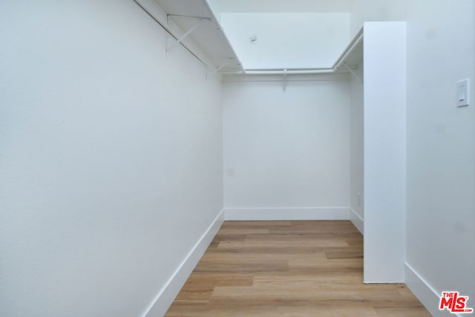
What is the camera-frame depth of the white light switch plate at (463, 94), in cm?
136.3
